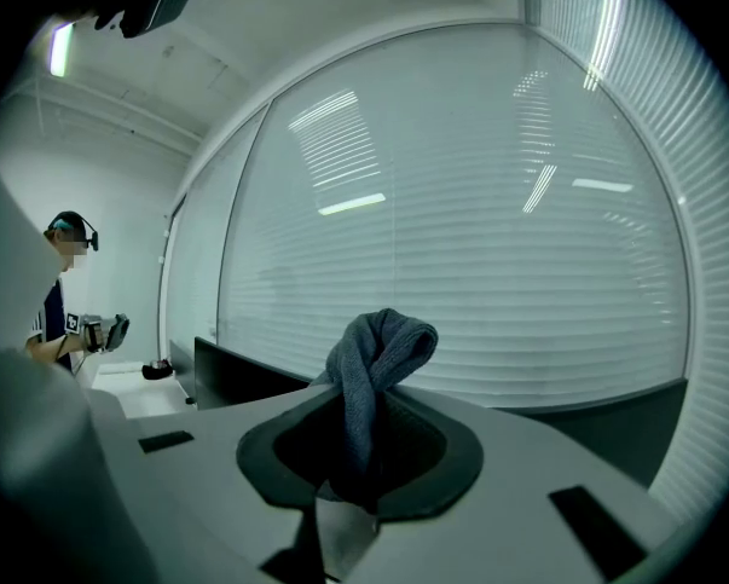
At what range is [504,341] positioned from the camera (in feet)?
0.762

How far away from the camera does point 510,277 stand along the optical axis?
0.237 meters

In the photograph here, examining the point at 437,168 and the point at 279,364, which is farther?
the point at 279,364

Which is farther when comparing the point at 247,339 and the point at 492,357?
the point at 247,339

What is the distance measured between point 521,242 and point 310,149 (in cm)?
59.2

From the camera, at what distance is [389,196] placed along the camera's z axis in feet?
1.099

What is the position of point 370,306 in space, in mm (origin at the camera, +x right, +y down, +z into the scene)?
(11, 27, 332)

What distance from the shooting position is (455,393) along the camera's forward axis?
25.4cm

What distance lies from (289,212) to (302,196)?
5.7 cm

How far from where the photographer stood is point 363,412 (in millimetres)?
88

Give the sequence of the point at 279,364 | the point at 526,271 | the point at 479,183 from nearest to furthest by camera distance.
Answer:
the point at 526,271, the point at 479,183, the point at 279,364

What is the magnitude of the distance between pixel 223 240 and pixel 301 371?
0.605 meters

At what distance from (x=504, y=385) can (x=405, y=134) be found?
1.720 ft

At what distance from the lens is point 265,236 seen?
0.495m

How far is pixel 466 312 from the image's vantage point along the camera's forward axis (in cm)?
26.2

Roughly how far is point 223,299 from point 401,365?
28.45 inches

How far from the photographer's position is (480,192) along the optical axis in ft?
0.862

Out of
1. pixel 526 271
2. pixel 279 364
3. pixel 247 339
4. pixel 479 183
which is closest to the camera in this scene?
pixel 526 271

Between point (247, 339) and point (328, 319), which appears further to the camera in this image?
point (247, 339)

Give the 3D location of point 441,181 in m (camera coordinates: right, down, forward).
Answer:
(0.143, -0.203, 0.293)

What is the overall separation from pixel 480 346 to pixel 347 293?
25.0 centimetres

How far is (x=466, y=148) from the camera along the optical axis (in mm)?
274

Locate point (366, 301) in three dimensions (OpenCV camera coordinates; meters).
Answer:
(0.004, 0.018, 0.335)
